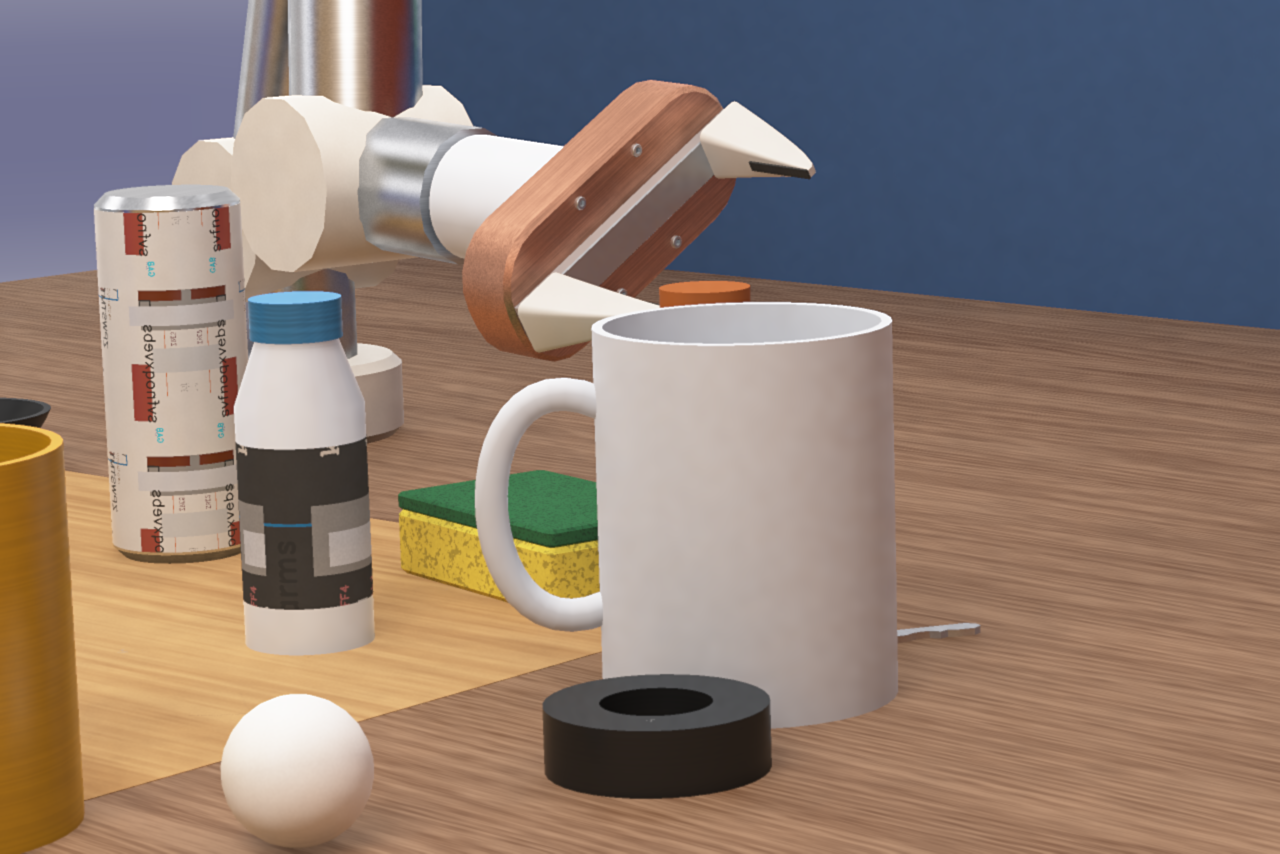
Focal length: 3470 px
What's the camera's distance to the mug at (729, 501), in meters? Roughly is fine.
I'd estimate 1.0 m.
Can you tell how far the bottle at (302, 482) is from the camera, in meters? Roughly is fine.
The bottle at (302, 482) sits about 1.1 m away.
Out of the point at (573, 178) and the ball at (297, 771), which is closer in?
The ball at (297, 771) sits closer.
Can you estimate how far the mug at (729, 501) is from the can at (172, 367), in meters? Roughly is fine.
Looks like 0.3 m.
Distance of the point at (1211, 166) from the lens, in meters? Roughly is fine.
It's about 1.8 m away.
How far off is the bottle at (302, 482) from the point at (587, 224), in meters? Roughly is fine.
I'd say 0.2 m.
